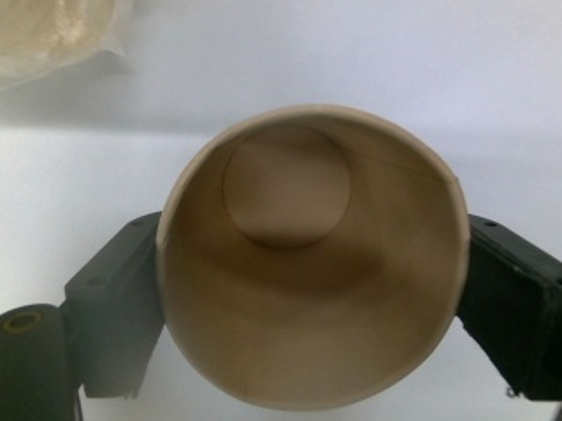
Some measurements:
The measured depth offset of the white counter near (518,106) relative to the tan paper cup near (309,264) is 0.073 meters.
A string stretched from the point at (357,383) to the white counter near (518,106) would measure 0.202 meters.
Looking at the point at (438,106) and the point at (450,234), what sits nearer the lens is the point at (450,234).
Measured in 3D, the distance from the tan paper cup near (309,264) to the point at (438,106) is 0.131 meters.
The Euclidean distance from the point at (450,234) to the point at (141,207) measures 0.193 meters.
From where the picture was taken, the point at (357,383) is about 0.080 meters away.
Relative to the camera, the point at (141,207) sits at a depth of 0.230 meters.
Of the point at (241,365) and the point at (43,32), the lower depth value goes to the point at (241,365).
